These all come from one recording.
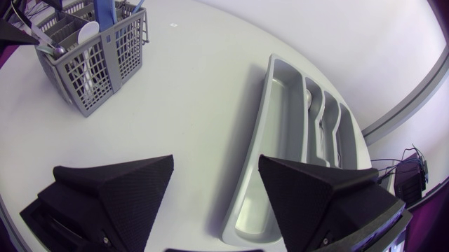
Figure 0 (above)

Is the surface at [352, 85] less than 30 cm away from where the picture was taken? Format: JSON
{"answer": false}

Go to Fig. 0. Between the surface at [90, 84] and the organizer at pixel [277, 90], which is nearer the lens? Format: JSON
{"answer": "surface at [90, 84]"}

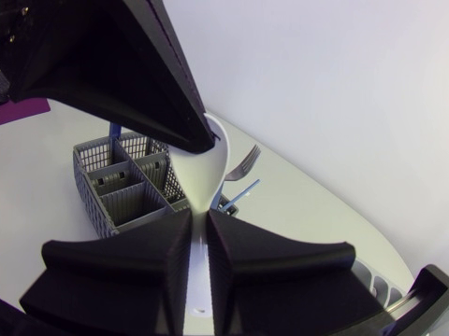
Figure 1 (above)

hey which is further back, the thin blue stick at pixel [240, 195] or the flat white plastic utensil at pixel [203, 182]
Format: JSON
{"answer": "thin blue stick"}

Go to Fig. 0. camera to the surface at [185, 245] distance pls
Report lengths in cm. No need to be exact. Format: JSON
{"answer_cm": 15}

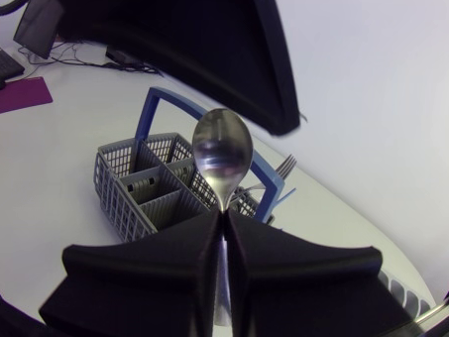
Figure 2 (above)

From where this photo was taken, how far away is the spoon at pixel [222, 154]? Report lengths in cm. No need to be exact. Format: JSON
{"answer_cm": 10}

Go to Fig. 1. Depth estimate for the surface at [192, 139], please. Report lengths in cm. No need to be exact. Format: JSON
{"answer_cm": 9}

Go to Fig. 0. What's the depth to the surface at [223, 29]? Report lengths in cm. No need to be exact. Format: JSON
{"answer_cm": 43}

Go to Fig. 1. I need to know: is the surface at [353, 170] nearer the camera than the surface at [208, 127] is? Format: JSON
{"answer": false}

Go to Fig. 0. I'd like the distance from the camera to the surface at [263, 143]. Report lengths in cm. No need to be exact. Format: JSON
{"answer_cm": 26}

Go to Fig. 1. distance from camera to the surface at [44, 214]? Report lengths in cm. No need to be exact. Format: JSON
{"answer_cm": 27}

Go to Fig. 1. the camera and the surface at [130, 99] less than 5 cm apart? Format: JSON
{"answer": false}

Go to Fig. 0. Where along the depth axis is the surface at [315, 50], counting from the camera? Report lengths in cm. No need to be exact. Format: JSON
{"answer_cm": 52}

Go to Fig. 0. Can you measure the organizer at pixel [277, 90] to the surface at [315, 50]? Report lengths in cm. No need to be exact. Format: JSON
{"answer_cm": 37}

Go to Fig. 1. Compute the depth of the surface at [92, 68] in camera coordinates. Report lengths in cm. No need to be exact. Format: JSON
{"answer_cm": 6}

